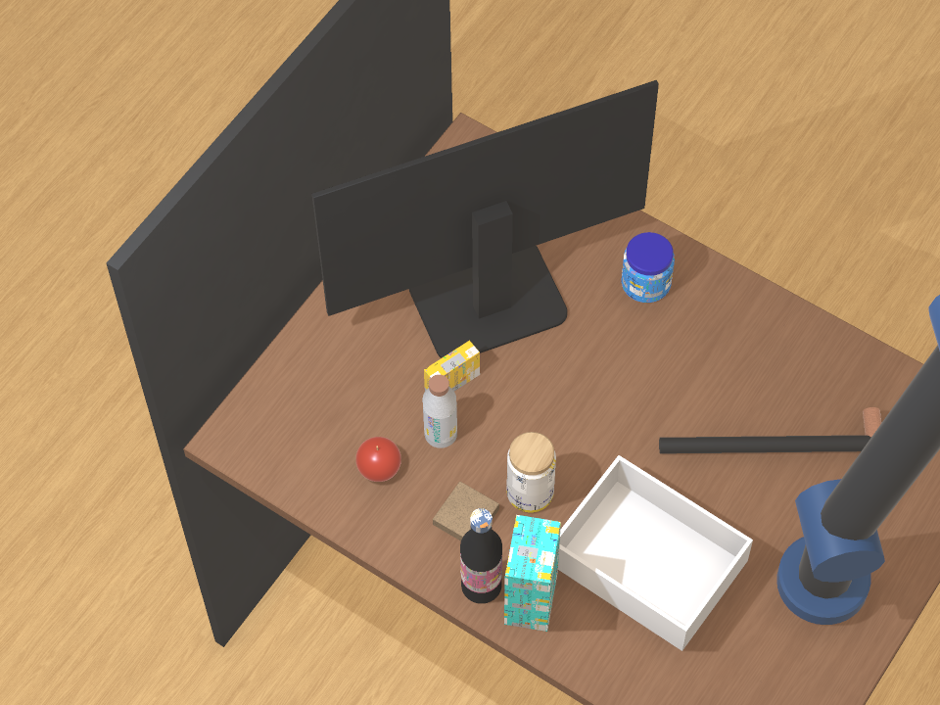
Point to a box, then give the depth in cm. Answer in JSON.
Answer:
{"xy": [456, 366], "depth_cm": 331.5}

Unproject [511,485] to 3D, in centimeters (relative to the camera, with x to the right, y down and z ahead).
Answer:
(6.2, 19.6, 321.9)

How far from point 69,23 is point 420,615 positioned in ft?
5.28

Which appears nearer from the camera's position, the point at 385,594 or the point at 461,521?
the point at 461,521

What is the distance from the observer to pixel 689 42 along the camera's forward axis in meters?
4.74

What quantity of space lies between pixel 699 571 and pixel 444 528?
38.5cm

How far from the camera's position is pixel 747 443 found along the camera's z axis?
3.30 metres

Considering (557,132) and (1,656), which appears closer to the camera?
(557,132)

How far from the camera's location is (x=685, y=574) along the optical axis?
3.22 metres

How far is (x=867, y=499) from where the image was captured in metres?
2.90

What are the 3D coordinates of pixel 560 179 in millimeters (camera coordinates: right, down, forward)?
(134, -256, 3226)

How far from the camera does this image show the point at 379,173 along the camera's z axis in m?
3.04

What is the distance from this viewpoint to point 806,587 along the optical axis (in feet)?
10.38

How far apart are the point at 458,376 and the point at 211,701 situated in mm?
1001

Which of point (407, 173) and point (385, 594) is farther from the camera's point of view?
point (385, 594)

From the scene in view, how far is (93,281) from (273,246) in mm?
1237

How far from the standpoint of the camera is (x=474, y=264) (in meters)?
3.32

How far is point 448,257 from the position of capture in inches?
129.50
